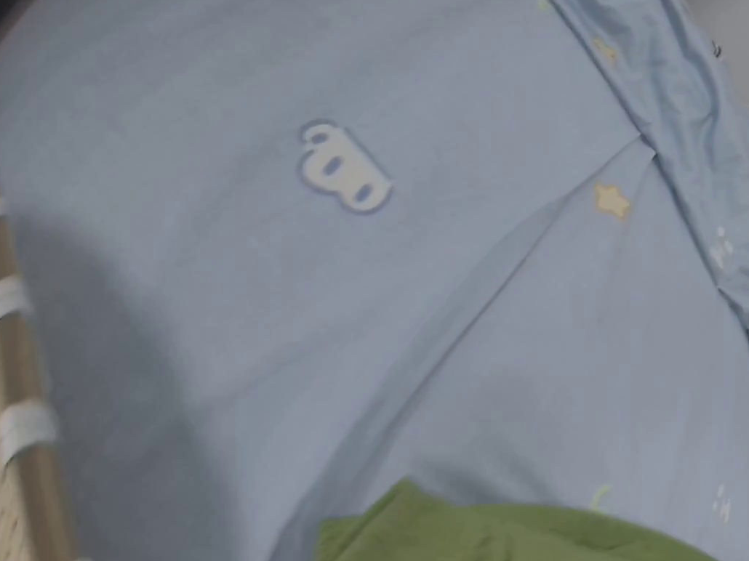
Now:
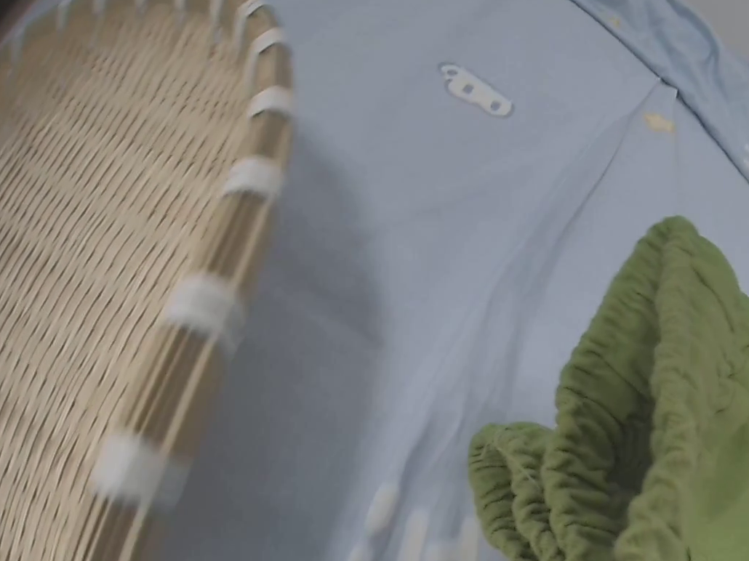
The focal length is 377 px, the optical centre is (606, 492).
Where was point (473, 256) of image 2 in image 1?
[270, 457]
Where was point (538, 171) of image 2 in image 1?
[393, 298]
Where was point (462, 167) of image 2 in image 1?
[280, 308]
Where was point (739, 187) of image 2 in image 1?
[697, 281]
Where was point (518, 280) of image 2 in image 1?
[328, 482]
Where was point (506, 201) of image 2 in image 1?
[331, 359]
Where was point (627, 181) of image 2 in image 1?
[531, 294]
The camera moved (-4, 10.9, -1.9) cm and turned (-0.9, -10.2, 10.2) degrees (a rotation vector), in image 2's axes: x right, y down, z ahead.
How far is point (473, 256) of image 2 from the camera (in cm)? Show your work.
Same point in image 1: (270, 457)
Lens distortion: too large to triangulate
Depth: about 14.4 cm
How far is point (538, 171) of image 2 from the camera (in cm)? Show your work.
Same point in image 1: (393, 298)
Lens distortion: too large to triangulate
Depth: about 16.9 cm
